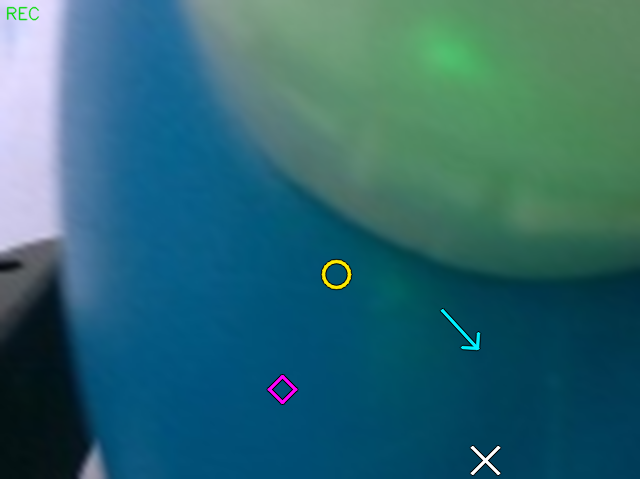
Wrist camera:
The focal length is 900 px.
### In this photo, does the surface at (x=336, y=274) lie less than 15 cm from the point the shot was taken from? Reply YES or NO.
YES.

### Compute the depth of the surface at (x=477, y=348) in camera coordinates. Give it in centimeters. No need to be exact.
The camera is 6 cm from the surface at (x=477, y=348).

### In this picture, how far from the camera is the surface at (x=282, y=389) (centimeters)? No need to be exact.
The depth is 6 cm.

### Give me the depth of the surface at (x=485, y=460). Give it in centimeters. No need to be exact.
About 6 cm.

